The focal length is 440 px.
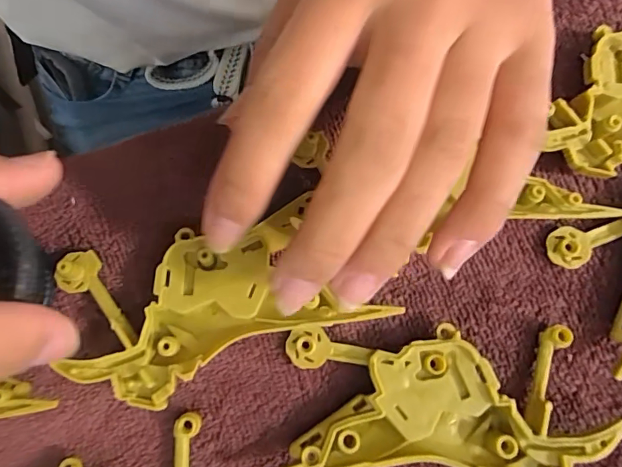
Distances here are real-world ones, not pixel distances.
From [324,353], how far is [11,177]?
107mm

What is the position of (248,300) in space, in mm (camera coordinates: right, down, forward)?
(-21, 22, 143)

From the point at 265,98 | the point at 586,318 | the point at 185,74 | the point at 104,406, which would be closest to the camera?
the point at 265,98

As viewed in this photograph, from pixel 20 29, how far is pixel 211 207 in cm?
22.5

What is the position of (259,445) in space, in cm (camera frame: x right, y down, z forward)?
(-1.8, 6.9, 14.5)

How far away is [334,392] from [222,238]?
67 millimetres

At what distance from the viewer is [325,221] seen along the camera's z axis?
0.106m

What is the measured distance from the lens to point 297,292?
0.118 m

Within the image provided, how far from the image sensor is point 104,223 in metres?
0.149

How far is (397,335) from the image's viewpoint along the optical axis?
0.156m

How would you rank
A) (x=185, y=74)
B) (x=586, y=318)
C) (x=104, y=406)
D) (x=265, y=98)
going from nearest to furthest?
(x=265, y=98), (x=104, y=406), (x=586, y=318), (x=185, y=74)

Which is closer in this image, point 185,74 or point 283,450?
point 283,450

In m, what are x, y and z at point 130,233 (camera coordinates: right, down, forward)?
(-0.064, 0.000, 0.150)

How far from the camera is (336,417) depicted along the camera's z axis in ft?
0.469

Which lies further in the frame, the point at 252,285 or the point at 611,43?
the point at 611,43

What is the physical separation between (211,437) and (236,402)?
0.044ft

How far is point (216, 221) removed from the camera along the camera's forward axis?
11.7 centimetres

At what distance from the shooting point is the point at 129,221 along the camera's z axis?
0.151m

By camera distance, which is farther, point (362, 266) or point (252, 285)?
point (252, 285)

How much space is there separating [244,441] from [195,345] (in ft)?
0.116

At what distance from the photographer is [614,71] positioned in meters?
0.168

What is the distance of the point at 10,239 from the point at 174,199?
65 millimetres

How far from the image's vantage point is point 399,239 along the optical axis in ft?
0.367
